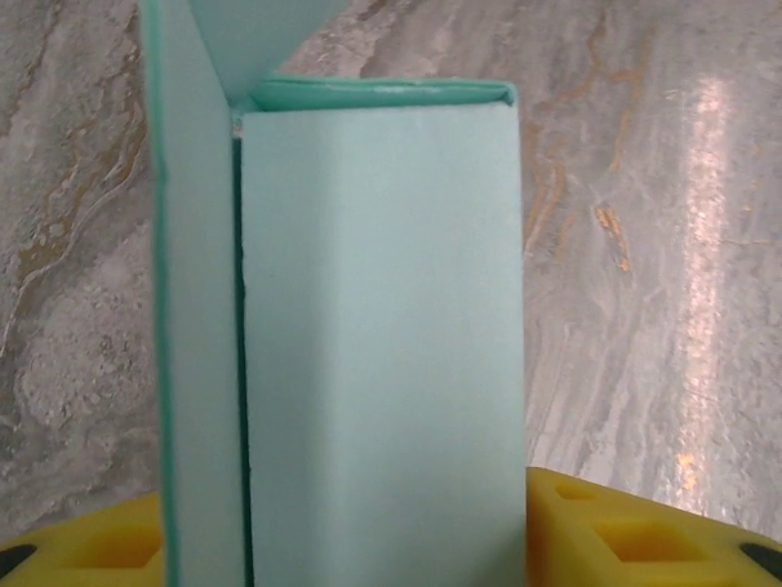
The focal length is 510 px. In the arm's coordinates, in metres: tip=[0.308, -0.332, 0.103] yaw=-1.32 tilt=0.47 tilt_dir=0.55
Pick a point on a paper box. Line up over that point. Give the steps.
Paper box: pixel (382, 361)
Spot straight below the gripper: (382, 499)
Offset right in the picture ~ 0.004 m
Offset up in the picture ~ 0.027 m
Picture right, in the arm's axes = (cos(yaw), sin(yaw)) = (cos(-1.32), sin(-1.32)) = (0.248, -0.969)
Picture up, in the arm's axes = (-sin(yaw), cos(yaw)) = (0.969, 0.248)
Move = offset right * picture right + offset up * picture up = 0.004 * (0.248, -0.969) + 0.027 * (0.969, 0.248) = (0.027, 0.003) m
Goal = tip + move = (0.308, -0.332) + (0.027, 0.003) = (0.335, -0.329) m
Distance to move = sqrt(0.027**2 + 0.003**2) = 0.027 m
Already lined up (within 0.02 m)? 0.027 >= 0.02, so no
